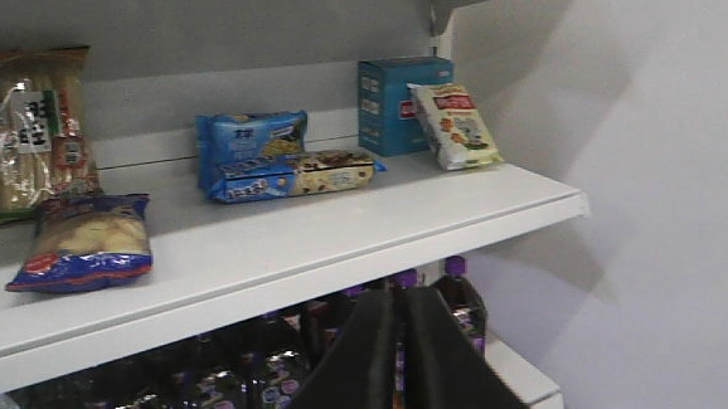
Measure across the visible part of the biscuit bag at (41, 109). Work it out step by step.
Real size ≈ 16.7 cm
Opposite edges: (38, 53), (46, 197)
Apparent size = √((46 − 38)² + (197 − 53)²) = 144 px
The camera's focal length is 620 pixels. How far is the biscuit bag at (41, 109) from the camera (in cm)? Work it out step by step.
Depth = focal length × real size / apparent size = 620 × 16.7 / 144 = 71.9 cm
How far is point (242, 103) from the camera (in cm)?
92.1
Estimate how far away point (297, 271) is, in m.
0.630
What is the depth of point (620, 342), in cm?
106.6
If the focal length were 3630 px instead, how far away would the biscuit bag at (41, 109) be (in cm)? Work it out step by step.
Depth = focal length × real size / apparent size = 3630 × 16.7 / 144 = 421.0 cm
